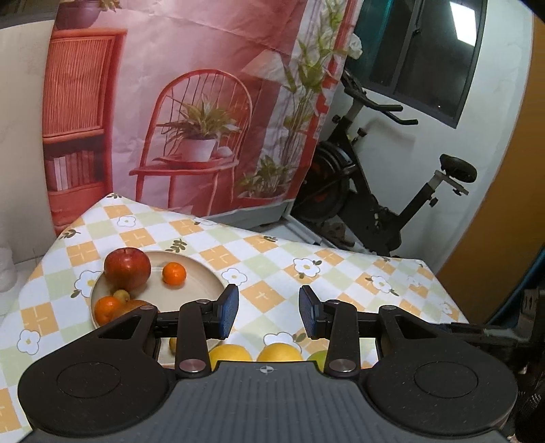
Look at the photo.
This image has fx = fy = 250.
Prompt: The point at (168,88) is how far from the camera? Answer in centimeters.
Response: 63.3 cm

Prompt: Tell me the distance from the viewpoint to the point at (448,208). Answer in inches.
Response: 47.9 in

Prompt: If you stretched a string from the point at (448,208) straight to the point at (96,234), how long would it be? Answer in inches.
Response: 63.4 in

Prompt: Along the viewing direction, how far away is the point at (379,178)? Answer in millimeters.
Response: 1480 mm

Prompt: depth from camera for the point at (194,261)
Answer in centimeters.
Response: 38.9 cm

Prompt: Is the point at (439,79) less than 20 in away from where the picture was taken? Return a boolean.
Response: false

